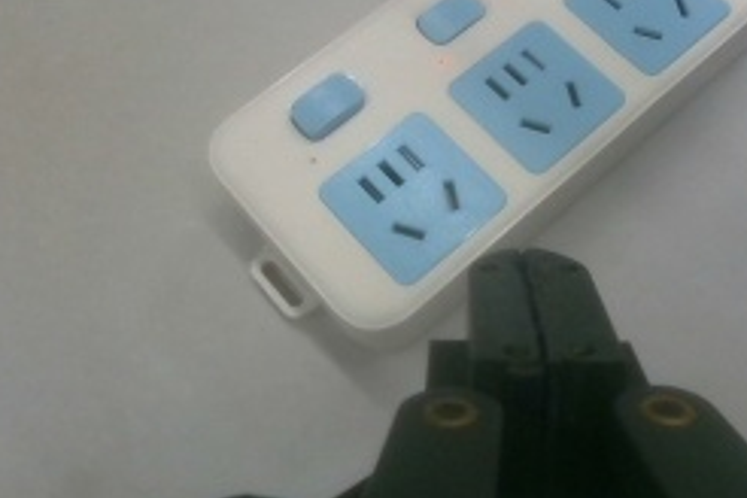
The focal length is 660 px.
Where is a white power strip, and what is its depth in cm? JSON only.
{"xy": [405, 159], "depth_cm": 16.2}
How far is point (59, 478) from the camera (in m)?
0.165
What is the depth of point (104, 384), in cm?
17.2
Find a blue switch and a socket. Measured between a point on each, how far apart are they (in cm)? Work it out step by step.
Blue switch: pixel (329, 104), depth ≈ 16.4 cm
Socket: pixel (532, 92), depth ≈ 16.9 cm
Gap in the image plane ≈ 5.1 cm
Depth gap = 16.9 - 16.4 = 0.5 cm
Straight-line distance = sqrt(gap in the image plane^2 + depth gap^2) = sqrt(5.1^2 + 0.5^2) = 5.1 cm
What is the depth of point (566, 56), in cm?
17.2
